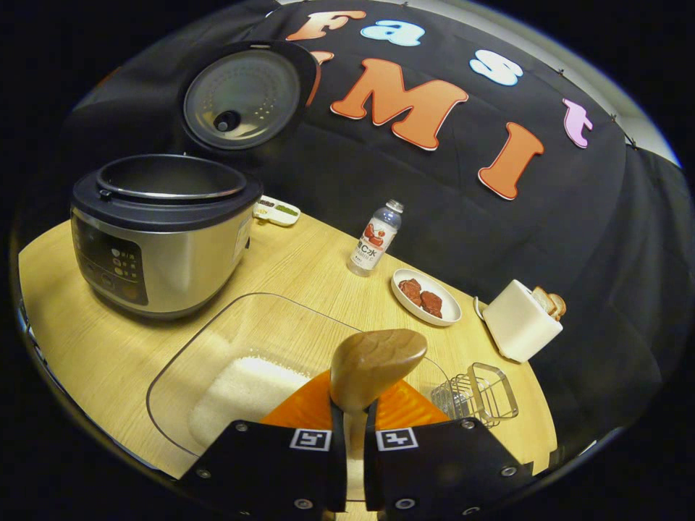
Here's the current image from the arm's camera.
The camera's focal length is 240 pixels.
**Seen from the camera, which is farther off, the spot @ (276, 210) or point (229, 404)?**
The spot @ (276, 210) sits farther back.

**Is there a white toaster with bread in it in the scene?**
Yes, there is.

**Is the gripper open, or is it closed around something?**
The gripper is closed around a wooden-looking object.

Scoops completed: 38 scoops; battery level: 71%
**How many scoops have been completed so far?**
38 scoops.

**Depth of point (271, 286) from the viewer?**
Approximately 14.3 in.

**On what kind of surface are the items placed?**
A light wooden tabletop.

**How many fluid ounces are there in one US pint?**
There are 16 US fluid ounces in one US pint.

